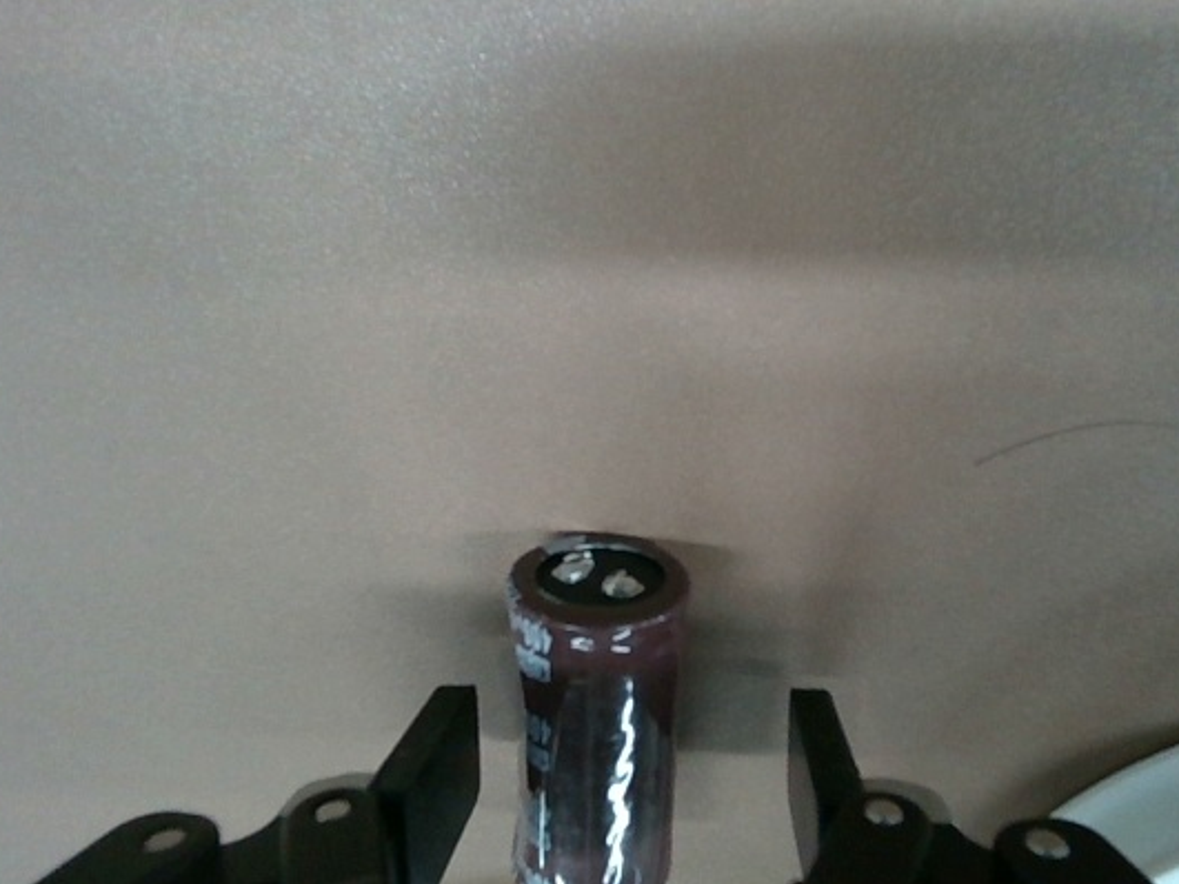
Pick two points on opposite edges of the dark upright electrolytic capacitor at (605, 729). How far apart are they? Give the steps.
Physical size ≈ 2.6 cm
Edges: (524, 724), (675, 735)
Size in the image = sqrt((675 - 524)^2 + (735 - 724)^2) = 151 px
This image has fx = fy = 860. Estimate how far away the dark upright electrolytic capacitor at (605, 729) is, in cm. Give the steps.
Distance from the camera = focal length * physical size / size in the image = 860 * 2.6 / 151 = 14.8 cm
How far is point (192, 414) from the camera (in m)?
0.15
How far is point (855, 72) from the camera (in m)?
0.12
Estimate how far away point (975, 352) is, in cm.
13.7
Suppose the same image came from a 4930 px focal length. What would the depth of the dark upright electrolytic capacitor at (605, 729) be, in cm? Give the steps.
Distance from the camera = focal length * physical size / size in the image = 4930 * 2.6 / 151 = 84.9 cm
